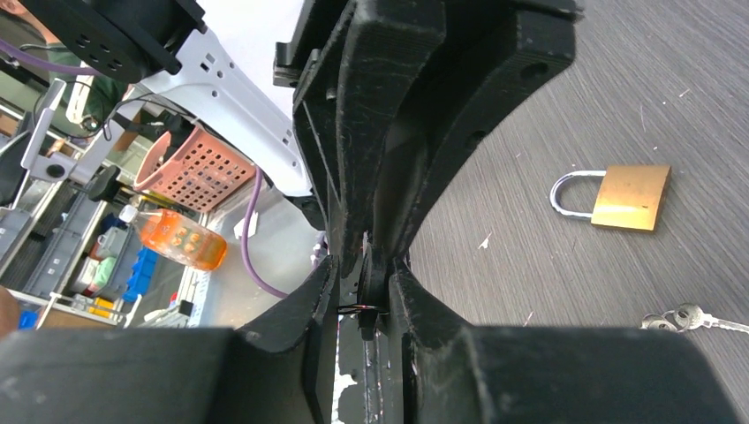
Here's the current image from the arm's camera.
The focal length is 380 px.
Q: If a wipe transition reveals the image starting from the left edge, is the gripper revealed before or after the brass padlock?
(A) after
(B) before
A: B
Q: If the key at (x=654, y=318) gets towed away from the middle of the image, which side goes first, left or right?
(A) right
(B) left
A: A
